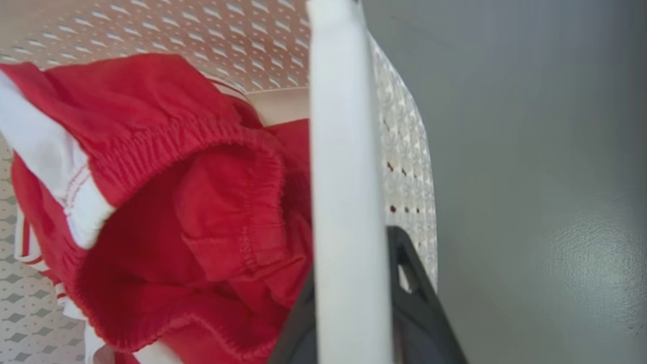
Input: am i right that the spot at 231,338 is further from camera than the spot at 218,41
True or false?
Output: False.
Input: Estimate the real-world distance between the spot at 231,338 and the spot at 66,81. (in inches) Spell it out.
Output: Four inches.
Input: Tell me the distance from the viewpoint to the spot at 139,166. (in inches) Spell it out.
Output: Five inches.
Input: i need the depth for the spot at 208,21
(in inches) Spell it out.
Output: Seven inches.
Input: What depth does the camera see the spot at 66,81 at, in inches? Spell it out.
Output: Six inches.
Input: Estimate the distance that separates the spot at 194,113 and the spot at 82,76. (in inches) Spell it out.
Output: Two inches.
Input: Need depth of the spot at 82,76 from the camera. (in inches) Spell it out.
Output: Six inches.
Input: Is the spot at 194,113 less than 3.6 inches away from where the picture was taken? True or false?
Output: False.
